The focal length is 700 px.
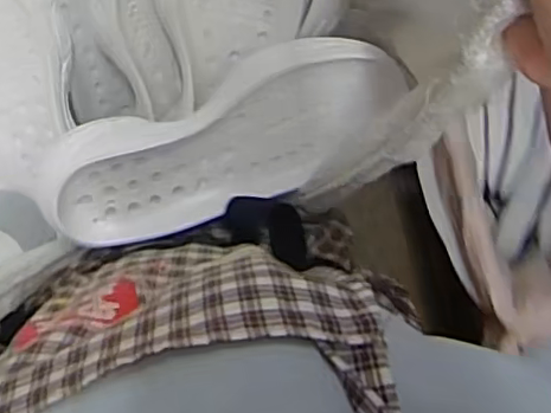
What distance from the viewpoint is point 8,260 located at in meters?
0.525

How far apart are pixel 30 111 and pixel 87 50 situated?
69mm

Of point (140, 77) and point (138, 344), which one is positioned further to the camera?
point (140, 77)

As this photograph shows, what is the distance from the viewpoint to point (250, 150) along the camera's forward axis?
513 mm

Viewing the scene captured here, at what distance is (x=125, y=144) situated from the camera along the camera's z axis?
491 mm

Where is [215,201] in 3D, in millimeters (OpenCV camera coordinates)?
(-46, -4, 524)

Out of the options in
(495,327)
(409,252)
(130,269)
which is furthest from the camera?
(409,252)

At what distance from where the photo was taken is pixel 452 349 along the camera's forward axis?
1.006 ft

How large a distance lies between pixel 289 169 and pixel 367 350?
0.272 meters

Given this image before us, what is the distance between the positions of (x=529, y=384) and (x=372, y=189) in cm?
123.2

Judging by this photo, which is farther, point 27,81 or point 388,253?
point 388,253

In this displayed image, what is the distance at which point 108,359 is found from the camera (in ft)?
0.917

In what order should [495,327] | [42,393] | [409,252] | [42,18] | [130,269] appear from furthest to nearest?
[409,252]
[495,327]
[42,18]
[130,269]
[42,393]

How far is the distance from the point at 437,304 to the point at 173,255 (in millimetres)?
1159

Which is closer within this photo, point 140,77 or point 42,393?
point 42,393

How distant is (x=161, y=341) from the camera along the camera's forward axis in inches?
10.94

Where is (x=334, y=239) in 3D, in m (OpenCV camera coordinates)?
(0.046, 0.025, 0.559)

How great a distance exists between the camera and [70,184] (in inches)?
19.09

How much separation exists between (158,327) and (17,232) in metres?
0.288

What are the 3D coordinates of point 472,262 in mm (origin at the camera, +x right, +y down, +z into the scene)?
(280, 78, 1037)

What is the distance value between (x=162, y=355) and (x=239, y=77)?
0.877ft

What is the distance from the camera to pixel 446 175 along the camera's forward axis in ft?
3.486

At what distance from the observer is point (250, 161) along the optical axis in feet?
1.685
